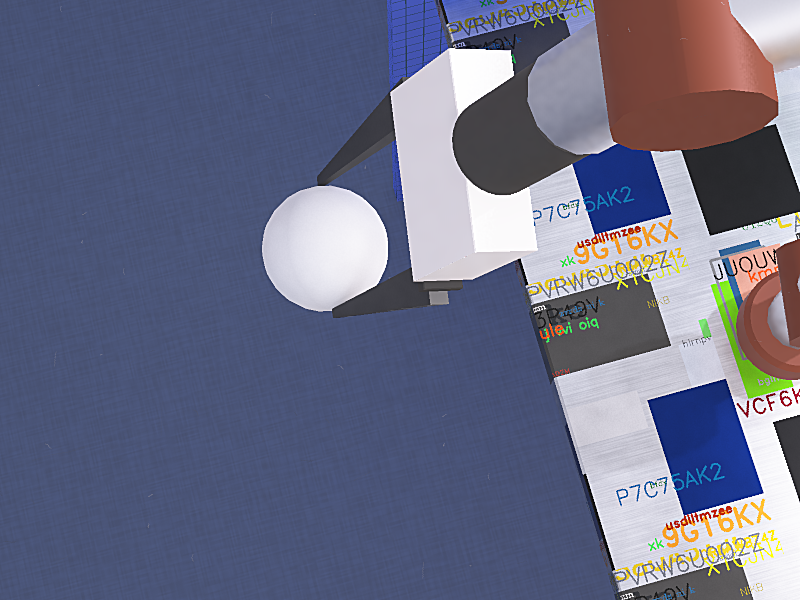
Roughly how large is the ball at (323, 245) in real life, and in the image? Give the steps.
Real size ≈ 6.6 cm
Opposite edges: (269, 276), (378, 215)
Apparent size = √((378 − 269)² + (276 − 215)²) = 125 px
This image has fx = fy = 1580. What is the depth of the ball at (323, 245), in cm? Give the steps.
Depth = focal length × real size / apparent size = 1580 × 6.6 / 125 = 83.4 cm
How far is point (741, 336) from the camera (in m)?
1.132
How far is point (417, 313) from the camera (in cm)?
200.8
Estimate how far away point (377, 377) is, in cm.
198.8
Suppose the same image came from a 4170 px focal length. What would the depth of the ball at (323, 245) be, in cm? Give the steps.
Depth = focal length × real size / apparent size = 4170 × 6.6 / 125 = 220.2 cm
